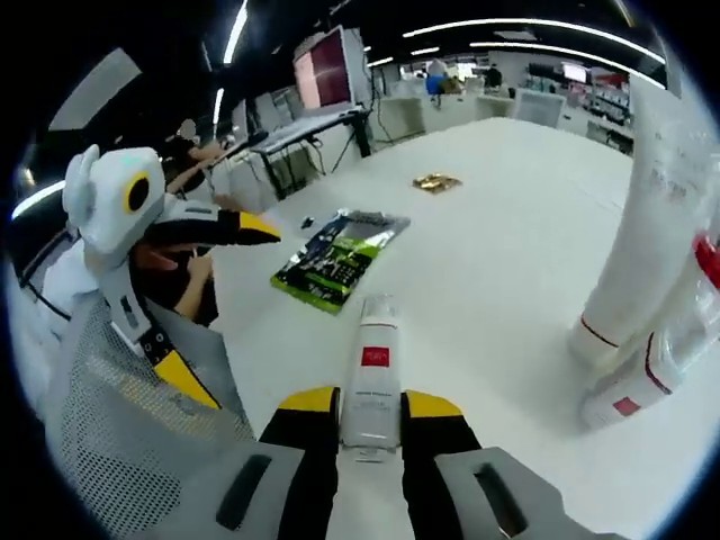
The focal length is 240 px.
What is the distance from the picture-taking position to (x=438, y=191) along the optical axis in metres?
0.34

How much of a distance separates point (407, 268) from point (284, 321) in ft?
0.45

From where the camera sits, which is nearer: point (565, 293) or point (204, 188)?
point (565, 293)

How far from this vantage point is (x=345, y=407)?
0.10 meters

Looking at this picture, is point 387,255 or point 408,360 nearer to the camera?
point 408,360

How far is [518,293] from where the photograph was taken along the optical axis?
0.18 m

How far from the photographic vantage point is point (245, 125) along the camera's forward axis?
95.3 cm

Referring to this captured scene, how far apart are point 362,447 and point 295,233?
0.33 metres

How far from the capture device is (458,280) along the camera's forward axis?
0.21 meters

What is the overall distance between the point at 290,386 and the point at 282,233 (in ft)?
0.86

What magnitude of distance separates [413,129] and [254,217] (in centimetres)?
364.9

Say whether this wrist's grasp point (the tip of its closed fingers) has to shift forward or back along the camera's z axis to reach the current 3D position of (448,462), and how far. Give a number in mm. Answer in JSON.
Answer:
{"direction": "back", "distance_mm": 77}

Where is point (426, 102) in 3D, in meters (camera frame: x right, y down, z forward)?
(0.631, -2.128, 2.212)

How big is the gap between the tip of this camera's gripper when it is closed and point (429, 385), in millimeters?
42

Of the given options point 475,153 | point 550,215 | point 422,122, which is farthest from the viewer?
point 422,122

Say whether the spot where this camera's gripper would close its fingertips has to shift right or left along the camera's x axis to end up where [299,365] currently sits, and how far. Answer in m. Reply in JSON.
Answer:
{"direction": "left", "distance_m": 0.076}

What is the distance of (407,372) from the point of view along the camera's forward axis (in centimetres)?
16.5

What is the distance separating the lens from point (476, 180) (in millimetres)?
343

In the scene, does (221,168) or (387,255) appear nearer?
(387,255)

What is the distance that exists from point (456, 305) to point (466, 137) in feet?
1.88

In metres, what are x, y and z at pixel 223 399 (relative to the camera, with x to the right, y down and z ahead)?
(-0.145, 0.115, 0.175)

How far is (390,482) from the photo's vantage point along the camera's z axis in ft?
0.36

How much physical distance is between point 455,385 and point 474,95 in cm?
271.2

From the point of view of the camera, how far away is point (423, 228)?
10.98 inches

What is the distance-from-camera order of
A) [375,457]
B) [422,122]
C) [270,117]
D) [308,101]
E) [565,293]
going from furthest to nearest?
[270,117]
[422,122]
[308,101]
[565,293]
[375,457]

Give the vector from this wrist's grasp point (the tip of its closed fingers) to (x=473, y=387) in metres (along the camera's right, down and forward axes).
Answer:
(0.057, 0.018, 0.016)

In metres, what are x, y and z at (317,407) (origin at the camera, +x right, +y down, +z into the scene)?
(-0.022, 0.049, 0.081)
